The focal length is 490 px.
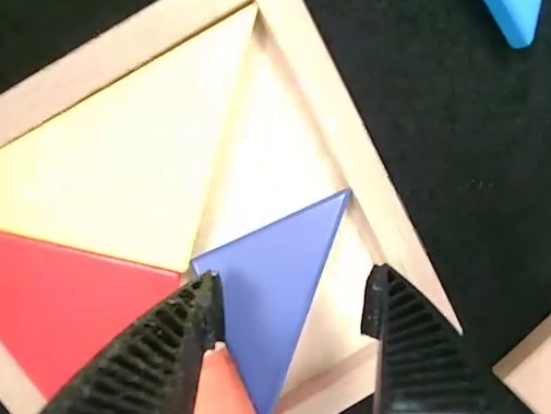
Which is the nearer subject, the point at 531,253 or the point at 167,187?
the point at 167,187

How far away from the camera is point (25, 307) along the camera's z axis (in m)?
0.135

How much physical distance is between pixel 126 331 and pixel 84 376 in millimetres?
14

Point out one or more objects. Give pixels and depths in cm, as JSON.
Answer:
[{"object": "violet triangle", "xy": [275, 295], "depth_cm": 14.3}, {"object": "tray", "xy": [357, 163], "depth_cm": 14.7}]

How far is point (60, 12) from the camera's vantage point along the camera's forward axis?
0.127m

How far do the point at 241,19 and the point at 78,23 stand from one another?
0.139 feet

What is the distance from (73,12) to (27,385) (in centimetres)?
10.3

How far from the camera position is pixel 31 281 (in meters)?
0.134

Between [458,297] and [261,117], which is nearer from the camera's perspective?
[261,117]

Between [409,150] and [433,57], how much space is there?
27mm

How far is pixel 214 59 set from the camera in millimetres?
134

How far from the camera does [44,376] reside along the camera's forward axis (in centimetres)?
14.0

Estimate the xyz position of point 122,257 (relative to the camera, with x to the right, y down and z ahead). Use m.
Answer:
(-0.043, 0.014, 0.138)

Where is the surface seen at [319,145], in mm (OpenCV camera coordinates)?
(13, -18, 145)

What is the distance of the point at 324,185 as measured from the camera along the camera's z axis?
0.147 m

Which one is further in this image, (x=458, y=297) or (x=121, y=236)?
(x=458, y=297)

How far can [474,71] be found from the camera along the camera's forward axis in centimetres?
15.0

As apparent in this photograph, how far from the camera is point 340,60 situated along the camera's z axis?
0.467 feet
